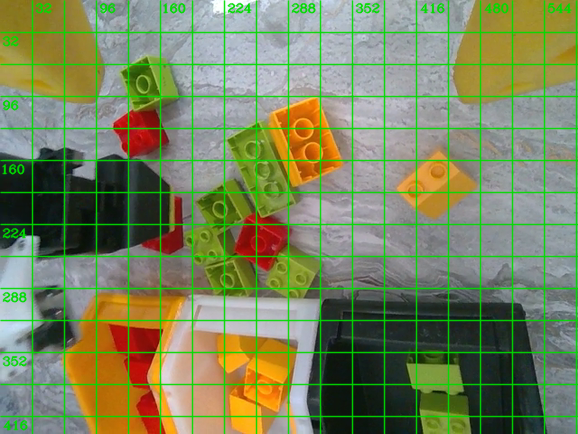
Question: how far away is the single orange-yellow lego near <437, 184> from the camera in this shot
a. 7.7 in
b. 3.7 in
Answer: a.

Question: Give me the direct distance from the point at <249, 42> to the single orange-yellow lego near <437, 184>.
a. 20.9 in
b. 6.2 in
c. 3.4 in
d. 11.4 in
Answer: b.

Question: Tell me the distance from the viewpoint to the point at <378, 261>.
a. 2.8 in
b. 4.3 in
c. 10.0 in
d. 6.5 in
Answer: c.

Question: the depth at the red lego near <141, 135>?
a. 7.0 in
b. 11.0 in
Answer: b.

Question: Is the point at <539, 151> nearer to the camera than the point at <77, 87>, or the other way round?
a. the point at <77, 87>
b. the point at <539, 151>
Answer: a.

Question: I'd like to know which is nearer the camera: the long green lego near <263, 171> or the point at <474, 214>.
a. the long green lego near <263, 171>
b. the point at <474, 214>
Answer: b.

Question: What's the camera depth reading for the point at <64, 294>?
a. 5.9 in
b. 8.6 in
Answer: b.

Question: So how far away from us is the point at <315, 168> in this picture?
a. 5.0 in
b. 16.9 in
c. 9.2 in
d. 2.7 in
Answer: c.

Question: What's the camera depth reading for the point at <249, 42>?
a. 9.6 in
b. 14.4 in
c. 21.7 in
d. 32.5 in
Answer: a.

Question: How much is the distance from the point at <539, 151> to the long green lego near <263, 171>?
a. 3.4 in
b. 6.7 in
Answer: b.

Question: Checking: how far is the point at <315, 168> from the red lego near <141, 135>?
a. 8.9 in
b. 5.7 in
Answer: b.

